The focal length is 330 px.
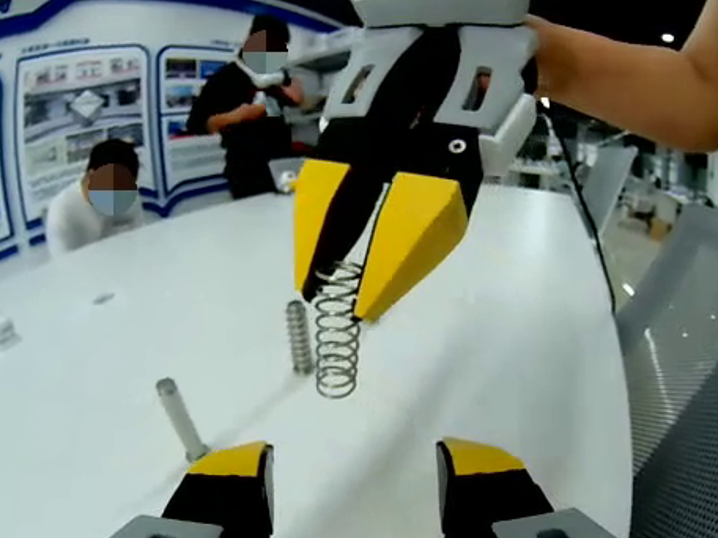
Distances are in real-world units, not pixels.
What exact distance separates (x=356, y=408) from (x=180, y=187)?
2364 millimetres

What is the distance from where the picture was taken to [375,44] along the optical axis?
12.8cm

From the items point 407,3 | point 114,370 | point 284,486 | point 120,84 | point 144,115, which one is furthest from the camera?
point 144,115

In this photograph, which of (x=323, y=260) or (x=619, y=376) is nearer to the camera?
(x=323, y=260)

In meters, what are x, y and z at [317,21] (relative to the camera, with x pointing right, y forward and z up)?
(-0.399, 2.721, 2.561)

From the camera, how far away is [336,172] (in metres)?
0.11

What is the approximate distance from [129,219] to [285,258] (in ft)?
3.38

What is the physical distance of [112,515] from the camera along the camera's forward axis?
0.352 ft

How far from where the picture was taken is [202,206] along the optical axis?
227.6 cm

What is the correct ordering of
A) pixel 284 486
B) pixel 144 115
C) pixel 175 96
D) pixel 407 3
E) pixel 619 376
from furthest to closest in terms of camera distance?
pixel 175 96
pixel 144 115
pixel 619 376
pixel 284 486
pixel 407 3

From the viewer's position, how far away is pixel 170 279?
447mm

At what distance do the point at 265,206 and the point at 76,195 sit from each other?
0.77m

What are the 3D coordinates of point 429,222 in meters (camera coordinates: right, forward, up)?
(0.019, 0.090, 0.013)

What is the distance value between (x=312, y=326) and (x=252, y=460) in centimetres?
22.7

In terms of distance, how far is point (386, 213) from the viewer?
0.10 meters

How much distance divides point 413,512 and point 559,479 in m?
0.09

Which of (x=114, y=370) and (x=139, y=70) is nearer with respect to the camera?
(x=114, y=370)

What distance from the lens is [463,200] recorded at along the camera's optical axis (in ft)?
0.31

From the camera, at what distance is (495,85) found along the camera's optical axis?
0.316ft

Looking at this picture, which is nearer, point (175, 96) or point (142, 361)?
point (142, 361)

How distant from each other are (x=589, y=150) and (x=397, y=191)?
409.1 cm

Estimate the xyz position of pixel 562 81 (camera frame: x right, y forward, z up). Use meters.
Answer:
(0.125, 0.152, 0.117)

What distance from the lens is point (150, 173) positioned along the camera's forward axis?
1.86m
